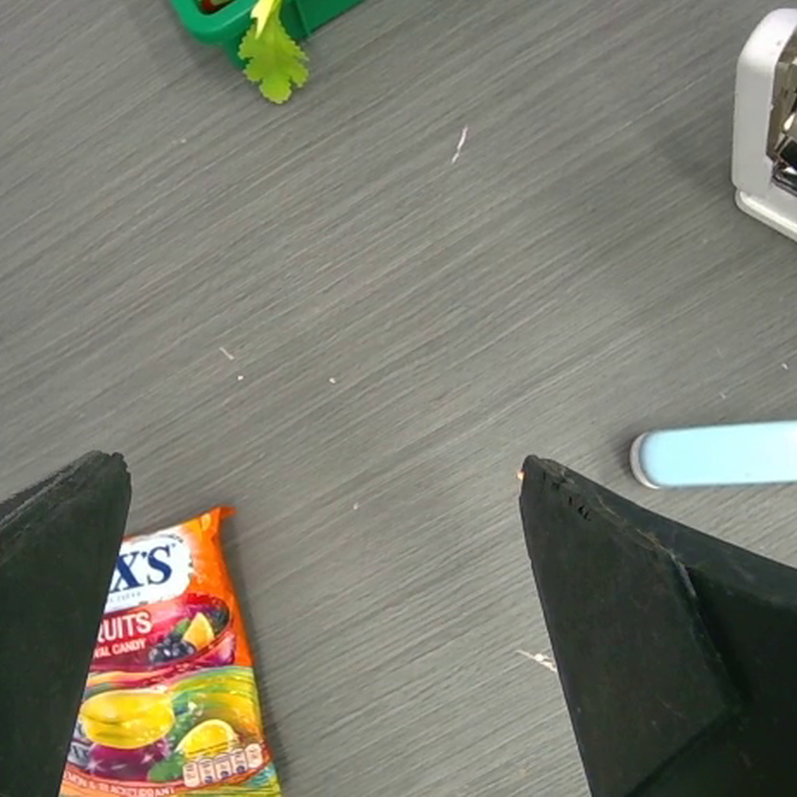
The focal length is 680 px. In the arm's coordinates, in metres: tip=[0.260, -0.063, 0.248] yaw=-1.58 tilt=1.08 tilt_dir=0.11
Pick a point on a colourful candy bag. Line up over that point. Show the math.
Colourful candy bag: at (169, 723)
Where the gripper would land: (411, 497)
Error right in the picture ≈ -0.127 m
Error up in the picture ≈ -0.118 m
Picture right, in the arm's axes = (cos(yaw), sin(yaw)) = (cos(-1.58), sin(-1.58)) = (-0.009, -1.000)
Picture up, in the arm's axes = (-sin(yaw), cos(yaw)) = (1.000, -0.009)
Move = error right · picture right + error up · picture up = -0.127 · (-0.009, -1.000) + (-0.118) · (1.000, -0.009) = (-0.117, 0.128) m
Target = tip + move = (0.260, -0.063) + (-0.117, 0.128) = (0.143, 0.065) m
Length of the move = √((-0.117)² + 0.128²) = 0.173 m
Already lined up (within 0.02 m)? 0.173 ≥ 0.02, so no
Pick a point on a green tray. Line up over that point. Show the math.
Green tray: at (304, 12)
Where the gripper would land: (411, 497)
Error right in the picture ≈ -0.056 m
Error up in the picture ≈ 0.287 m
Picture right, in the arm's axes = (cos(yaw), sin(yaw)) = (cos(-1.58), sin(-1.58)) = (-0.009, -1.000)
Picture up, in the arm's axes = (-sin(yaw), cos(yaw)) = (1.000, -0.009)
Move = error right · picture right + error up · picture up = -0.056 · (-0.009, -1.000) + 0.287 · (1.000, -0.009) = (0.288, 0.053) m
Target = tip + move = (0.260, -0.063) + (0.288, 0.053) = (0.548, -0.010) m
Length of the move = √(0.288² + 0.053²) = 0.293 m
Already lined up (within 0.02 m)? 0.293 ≥ 0.02, so no
